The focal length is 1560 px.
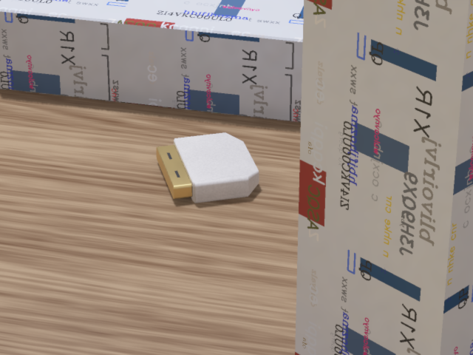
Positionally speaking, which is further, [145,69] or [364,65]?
[145,69]

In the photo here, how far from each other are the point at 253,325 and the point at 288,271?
0.037m

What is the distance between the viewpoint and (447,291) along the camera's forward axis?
0.450m

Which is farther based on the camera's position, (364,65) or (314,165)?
(314,165)

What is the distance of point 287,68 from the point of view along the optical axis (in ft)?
2.180

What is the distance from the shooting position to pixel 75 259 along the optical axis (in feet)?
1.910

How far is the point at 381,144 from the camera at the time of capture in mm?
447

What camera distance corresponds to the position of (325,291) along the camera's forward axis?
48.9cm

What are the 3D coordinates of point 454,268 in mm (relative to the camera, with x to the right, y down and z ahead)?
(62, 26, 448)

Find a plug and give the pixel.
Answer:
(208, 168)

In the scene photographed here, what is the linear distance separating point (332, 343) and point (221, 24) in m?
0.214

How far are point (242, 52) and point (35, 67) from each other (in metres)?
0.096

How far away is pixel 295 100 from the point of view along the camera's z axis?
0.671 m

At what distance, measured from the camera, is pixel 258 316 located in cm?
55.1

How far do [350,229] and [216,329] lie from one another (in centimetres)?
9.3

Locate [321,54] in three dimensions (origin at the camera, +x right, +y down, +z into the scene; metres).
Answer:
(0.025, -0.036, 0.452)

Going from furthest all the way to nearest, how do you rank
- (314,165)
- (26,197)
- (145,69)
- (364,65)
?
(145,69) → (26,197) → (314,165) → (364,65)

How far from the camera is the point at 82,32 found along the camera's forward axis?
679mm
